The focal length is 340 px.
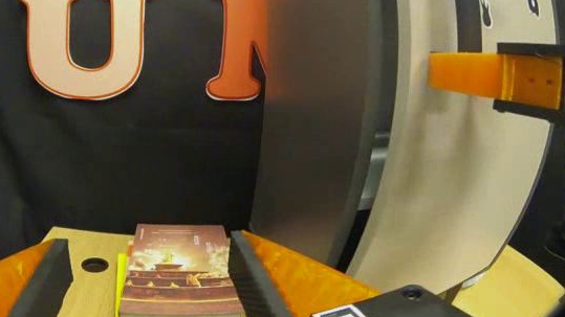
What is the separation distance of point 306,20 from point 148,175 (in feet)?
1.850

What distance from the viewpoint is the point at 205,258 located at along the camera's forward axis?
1.786 ft

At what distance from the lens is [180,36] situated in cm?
66.2

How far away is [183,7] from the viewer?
2.110ft

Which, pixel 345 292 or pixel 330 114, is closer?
pixel 345 292

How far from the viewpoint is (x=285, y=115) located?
1.666 feet

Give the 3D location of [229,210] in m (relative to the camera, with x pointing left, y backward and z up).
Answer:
(0.130, -0.858, -0.154)

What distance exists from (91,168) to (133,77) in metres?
0.279

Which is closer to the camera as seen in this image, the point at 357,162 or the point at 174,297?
the point at 357,162

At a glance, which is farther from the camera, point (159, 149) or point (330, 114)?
point (159, 149)

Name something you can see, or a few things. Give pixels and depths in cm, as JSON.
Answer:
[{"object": "cabinet", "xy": [322, 24], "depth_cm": 35.5}]

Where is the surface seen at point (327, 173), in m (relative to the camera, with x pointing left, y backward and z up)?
(-0.050, -0.367, -0.019)

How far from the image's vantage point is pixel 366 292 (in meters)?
0.117

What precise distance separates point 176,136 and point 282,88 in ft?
1.110

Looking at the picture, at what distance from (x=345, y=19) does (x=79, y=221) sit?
0.817m

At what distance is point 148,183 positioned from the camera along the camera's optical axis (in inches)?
30.24

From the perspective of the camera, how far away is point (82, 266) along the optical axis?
1.983ft

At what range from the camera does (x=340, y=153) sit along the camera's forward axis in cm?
33.9
